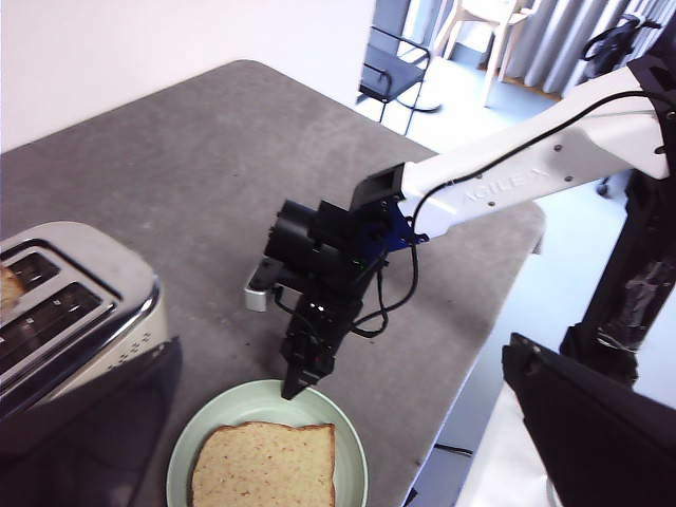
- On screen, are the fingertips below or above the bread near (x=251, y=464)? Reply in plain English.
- In the image, the fingertips are above the bread near (x=251, y=464).
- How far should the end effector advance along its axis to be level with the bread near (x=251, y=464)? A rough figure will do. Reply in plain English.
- Looking down the gripper's axis, the fingertips are behind the bread near (x=251, y=464) by 28 cm.
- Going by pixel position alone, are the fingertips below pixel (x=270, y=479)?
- No.
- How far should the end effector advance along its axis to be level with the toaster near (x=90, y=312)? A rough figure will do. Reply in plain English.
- Looking down the gripper's axis, the fingertips are behind the toaster near (x=90, y=312) by 24 cm.
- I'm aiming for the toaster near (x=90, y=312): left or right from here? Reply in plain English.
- To line up with the toaster near (x=90, y=312), the gripper must shift left.
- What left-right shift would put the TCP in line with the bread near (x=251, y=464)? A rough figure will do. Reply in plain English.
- Lining my fingers up with the bread near (x=251, y=464) takes a sideways move of 10 cm to the left.
